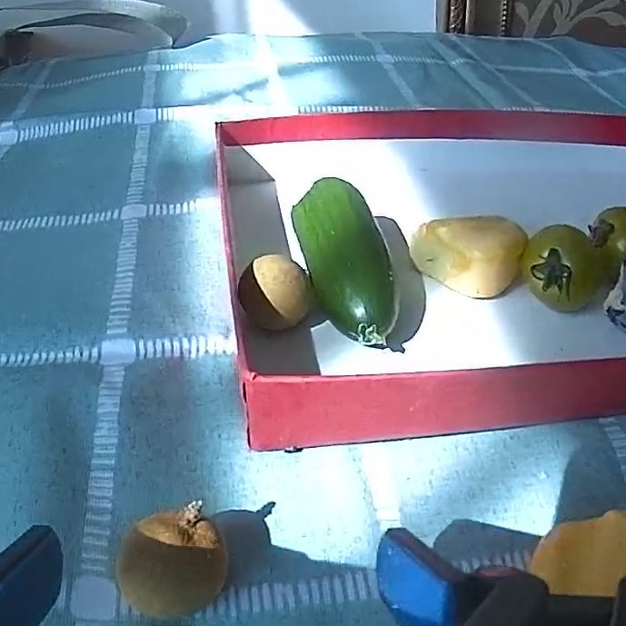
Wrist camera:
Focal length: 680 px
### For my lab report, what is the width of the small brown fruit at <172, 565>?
Around 3.0 cm, I'd say.

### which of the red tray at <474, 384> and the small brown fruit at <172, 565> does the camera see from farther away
The red tray is further.

